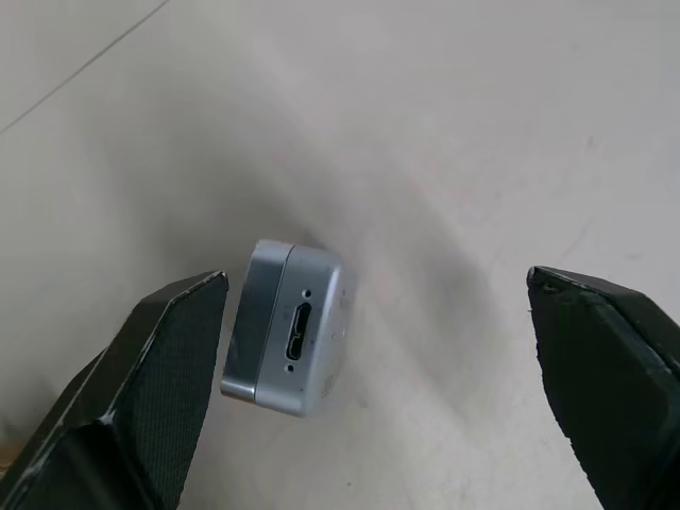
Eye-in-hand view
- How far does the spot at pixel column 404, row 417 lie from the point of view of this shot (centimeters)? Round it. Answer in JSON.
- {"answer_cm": 13}
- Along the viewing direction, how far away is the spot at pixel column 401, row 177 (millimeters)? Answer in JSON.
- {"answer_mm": 150}
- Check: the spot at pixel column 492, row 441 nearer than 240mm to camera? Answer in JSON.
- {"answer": true}
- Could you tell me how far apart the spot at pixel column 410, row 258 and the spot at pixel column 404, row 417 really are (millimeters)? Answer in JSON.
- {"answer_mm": 52}
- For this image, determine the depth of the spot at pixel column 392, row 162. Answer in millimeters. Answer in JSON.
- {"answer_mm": 153}
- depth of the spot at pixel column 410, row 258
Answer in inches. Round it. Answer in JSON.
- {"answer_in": 6}
